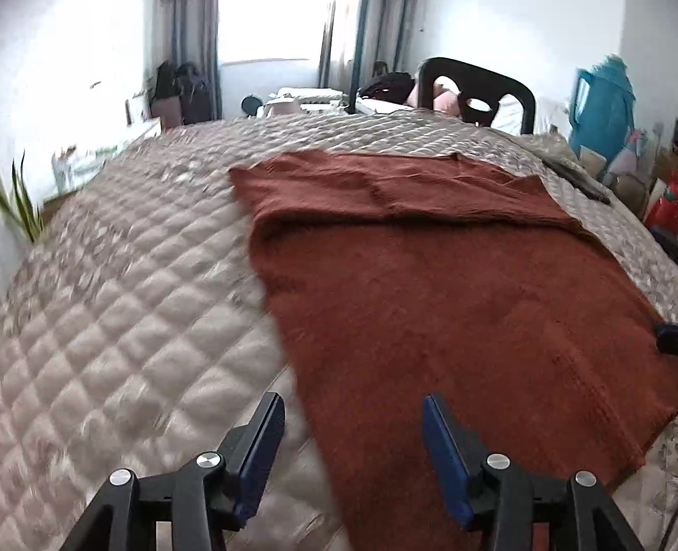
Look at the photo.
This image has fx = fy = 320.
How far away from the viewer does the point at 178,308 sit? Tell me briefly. That's 166mm.
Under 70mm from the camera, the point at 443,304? No
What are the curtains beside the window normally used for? Blocking light and providing privacy
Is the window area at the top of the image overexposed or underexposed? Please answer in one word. Overexposed
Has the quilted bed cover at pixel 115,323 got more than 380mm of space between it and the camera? No
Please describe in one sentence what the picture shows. Two dark gripper fingers are positioned over a reddish-brown piece of fabric laid on a quilted beige surface, with a chair back, a blue jug-like container and a curtained window in the background.
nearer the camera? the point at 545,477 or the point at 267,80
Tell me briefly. the point at 545,477
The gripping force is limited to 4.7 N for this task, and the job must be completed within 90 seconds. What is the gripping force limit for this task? The gripping force limit is 4.7 N.
